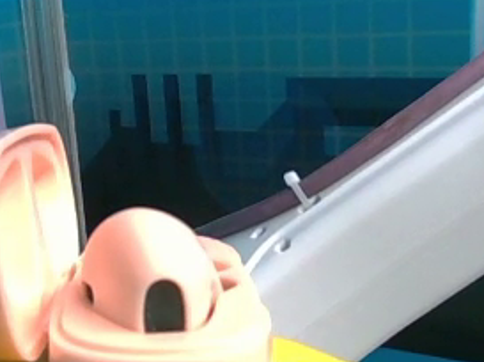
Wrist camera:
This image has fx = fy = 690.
the earbud at [149, 277] z distance from camera = 6 centimetres.
